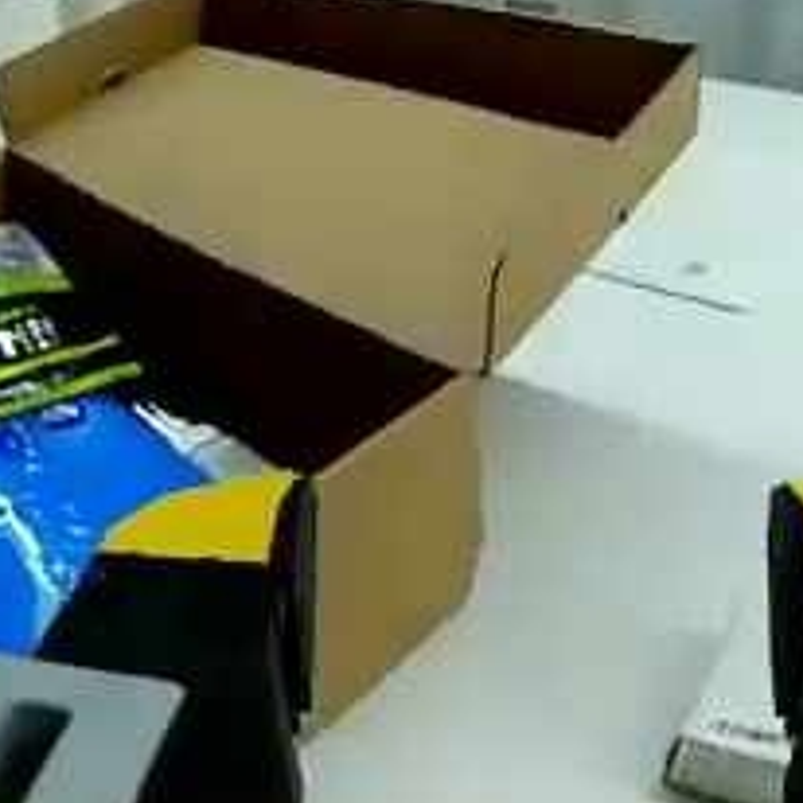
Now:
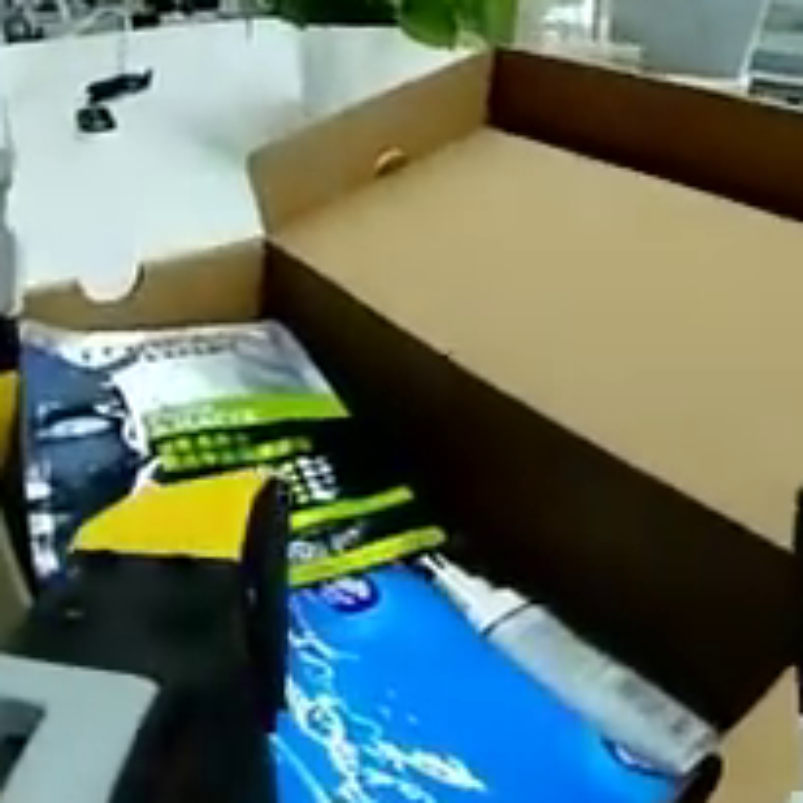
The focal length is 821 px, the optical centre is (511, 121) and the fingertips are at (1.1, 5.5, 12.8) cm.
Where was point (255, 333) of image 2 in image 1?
out of view
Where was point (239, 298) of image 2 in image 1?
out of view
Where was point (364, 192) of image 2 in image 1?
[91, 104]
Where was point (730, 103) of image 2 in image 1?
[420, 7]
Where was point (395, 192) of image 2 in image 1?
[118, 102]
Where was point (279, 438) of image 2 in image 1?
[13, 306]
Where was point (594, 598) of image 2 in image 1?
[275, 418]
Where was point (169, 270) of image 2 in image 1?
out of view
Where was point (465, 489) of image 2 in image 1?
[169, 333]
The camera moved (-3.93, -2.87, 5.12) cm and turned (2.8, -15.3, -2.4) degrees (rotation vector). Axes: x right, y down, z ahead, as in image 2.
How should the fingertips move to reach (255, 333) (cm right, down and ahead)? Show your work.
Same point in image 1: out of view, so can't triangulate
Depth by eye ≈ 32.7 cm
Right of the camera ≈ -10.8 cm
Down from the camera ≈ 9.0 cm
Offset = (right, down, depth) − fingertips = (-10.8, 9.0, 32.7) − (1.1, 5.5, 12.8) = (-11.9, 3.5, 19.9) cm
Between the fingers? no
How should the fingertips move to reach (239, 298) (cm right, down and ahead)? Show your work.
Same point in image 1: out of view, so can't triangulate
Depth by eye ≈ 34.4 cm
Right of the camera ≈ -12.1 cm
Down from the camera ≈ 7.9 cm
Offset = (right, down, depth) − fingertips = (-12.1, 7.9, 34.4) − (1.1, 5.5, 12.8) = (-13.2, 2.4, 21.6) cm
Between the fingers? no
